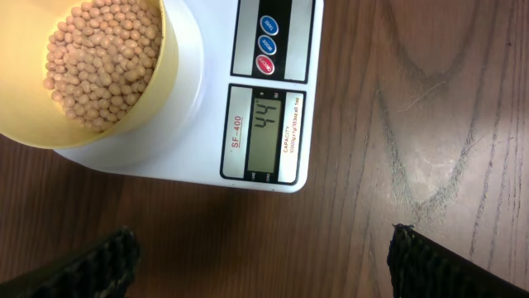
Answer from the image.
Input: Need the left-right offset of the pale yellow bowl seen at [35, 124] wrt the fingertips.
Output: Left by 135 millimeters
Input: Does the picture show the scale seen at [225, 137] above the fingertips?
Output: Yep
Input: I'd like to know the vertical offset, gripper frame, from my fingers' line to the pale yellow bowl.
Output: Up by 16 millimeters
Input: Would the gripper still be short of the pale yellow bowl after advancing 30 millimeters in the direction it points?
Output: Yep
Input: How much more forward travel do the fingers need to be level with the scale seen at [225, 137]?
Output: About 108 millimeters
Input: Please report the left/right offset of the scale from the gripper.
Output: Left by 29 millimeters
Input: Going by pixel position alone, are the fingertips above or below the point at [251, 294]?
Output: Above
